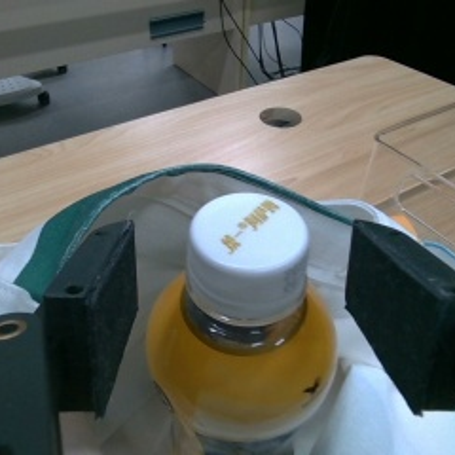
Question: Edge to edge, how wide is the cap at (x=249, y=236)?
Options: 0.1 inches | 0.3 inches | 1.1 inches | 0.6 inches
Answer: 1.1 inches

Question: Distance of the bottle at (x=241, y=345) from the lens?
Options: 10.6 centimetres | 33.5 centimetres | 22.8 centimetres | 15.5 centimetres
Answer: 10.6 centimetres

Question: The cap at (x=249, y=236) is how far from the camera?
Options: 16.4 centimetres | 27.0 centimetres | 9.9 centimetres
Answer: 9.9 centimetres

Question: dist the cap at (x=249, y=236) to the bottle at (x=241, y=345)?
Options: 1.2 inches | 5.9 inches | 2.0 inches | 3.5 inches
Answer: 1.2 inches

